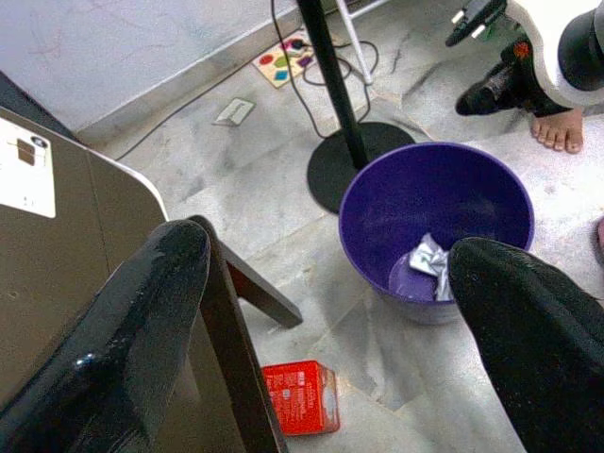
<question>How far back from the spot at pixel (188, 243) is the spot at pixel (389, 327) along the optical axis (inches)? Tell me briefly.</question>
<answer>It's 27.9 inches deeper.</answer>
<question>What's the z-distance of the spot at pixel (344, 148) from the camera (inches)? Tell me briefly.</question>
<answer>It's 39.5 inches away.</answer>
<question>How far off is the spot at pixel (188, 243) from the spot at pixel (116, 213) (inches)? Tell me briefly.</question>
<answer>My estimate is 10.2 inches.</answer>
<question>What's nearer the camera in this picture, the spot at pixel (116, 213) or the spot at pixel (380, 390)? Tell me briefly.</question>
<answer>The closer one is the spot at pixel (116, 213).</answer>
